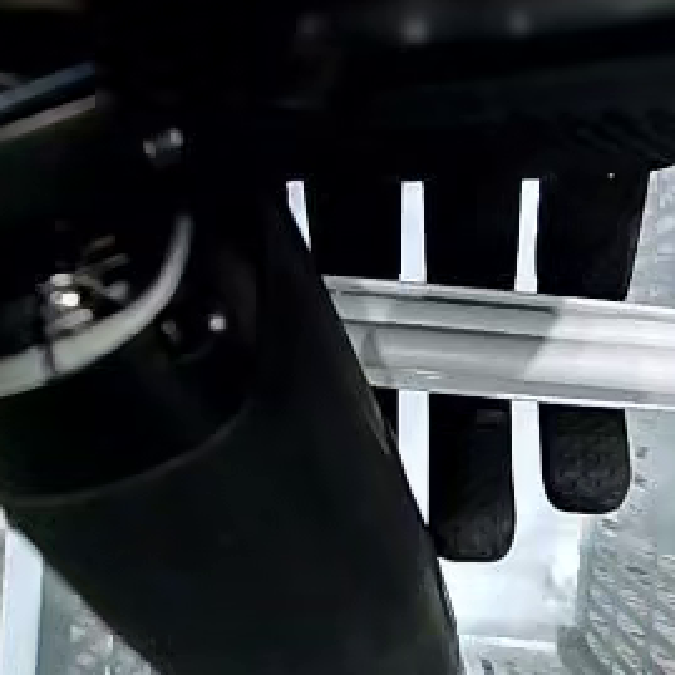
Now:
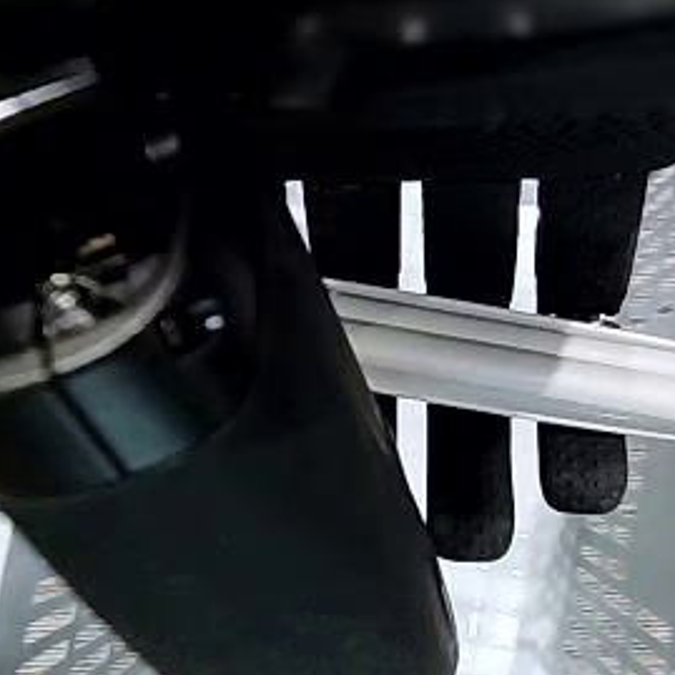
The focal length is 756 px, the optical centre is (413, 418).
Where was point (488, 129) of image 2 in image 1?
on the gripper
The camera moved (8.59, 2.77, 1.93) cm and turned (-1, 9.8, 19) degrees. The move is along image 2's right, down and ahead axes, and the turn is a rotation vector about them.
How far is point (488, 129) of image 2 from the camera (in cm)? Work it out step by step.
Same point in image 1: it moves with the camera, so can't triangulate
Estimated depth ≈ 6.7 cm
